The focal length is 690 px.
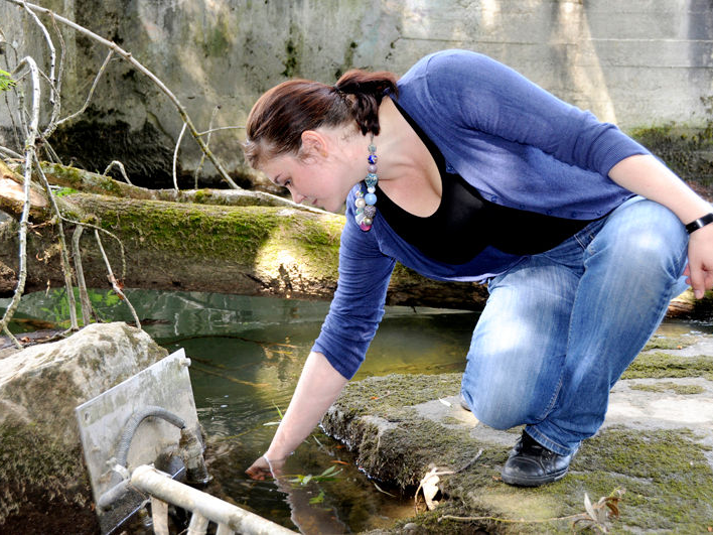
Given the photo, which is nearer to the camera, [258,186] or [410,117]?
[410,117]

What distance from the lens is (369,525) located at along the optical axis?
1.98m

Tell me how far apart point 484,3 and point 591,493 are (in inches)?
240

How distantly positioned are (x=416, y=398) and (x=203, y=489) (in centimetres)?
85

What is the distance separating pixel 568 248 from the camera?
74.4 inches

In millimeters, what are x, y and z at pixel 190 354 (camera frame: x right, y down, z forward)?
(-924, 483, 3886)

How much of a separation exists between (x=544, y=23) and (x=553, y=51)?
0.95 feet

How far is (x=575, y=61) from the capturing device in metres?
6.96

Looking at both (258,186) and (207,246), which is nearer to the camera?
(207,246)

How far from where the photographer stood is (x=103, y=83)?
7.01 metres

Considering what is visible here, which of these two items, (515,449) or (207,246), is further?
(207,246)

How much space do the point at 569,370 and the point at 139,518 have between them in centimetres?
125

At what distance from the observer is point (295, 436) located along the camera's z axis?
2.20 metres

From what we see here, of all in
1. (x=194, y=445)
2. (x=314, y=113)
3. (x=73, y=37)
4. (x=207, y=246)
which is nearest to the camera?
(x=314, y=113)

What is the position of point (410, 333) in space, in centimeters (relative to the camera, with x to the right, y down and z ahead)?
(34, 42, 441)

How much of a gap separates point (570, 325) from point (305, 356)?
7.55 ft

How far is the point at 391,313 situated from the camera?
16.5ft

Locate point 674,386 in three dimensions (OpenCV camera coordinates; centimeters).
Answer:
(116, 43, 252)

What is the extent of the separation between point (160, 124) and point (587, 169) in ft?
19.8

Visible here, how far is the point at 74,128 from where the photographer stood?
701 cm

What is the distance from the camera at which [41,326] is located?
4.49m

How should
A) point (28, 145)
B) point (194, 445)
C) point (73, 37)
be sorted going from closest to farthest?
point (194, 445) < point (28, 145) < point (73, 37)

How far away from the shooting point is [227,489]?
2.18 meters
